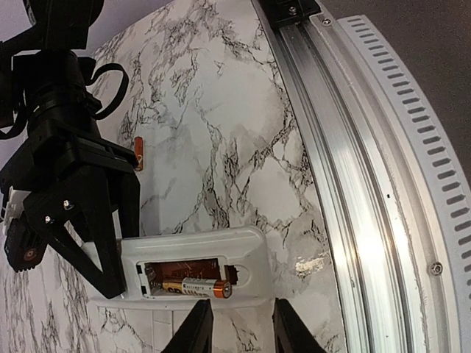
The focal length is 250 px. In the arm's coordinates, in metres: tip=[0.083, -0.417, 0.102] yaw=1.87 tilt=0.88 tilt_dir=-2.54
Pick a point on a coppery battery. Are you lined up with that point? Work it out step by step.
Coppery battery: pixel (207, 288)
Where the gripper would land, going straight down: (268, 302)
Error right in the picture ≈ -0.028 m
Error up in the picture ≈ 0.009 m
Picture right, in the arm's axes = (cos(yaw), sin(yaw)) = (cos(1.87), sin(1.87)) = (-0.295, 0.956)
Picture up, in the arm's axes = (-sin(yaw), cos(yaw)) = (-0.956, -0.295)
Move = error right × picture right + error up × picture up = -0.028 × (-0.295, 0.956) + 0.009 × (-0.956, -0.295) = (0.000, -0.029) m
New position = tip + move = (0.083, -0.417) + (0.000, -0.029) = (0.083, -0.446) m
Length of the move = √(0.000² + (-0.029)²) = 0.029 m
Lined up (within 0.02 m)? 0.029 ≥ 0.02, so no
